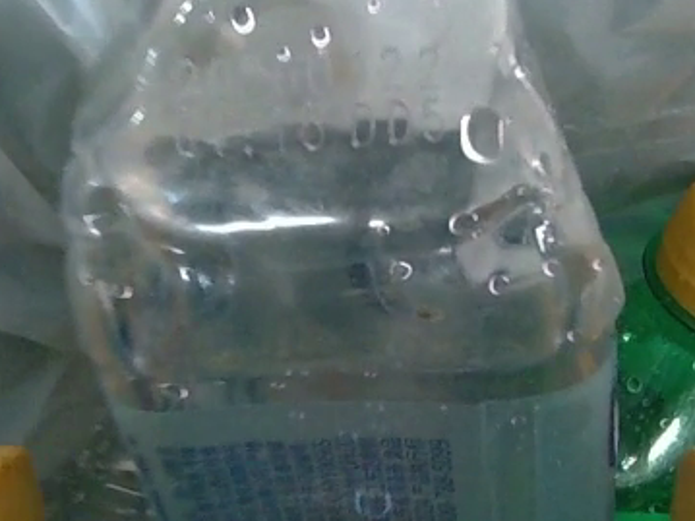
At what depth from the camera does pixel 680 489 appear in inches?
3.72

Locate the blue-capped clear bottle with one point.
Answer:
(335, 272)

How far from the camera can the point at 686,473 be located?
93 millimetres

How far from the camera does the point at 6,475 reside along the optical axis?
8.9 centimetres

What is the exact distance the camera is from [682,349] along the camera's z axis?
0.463ft
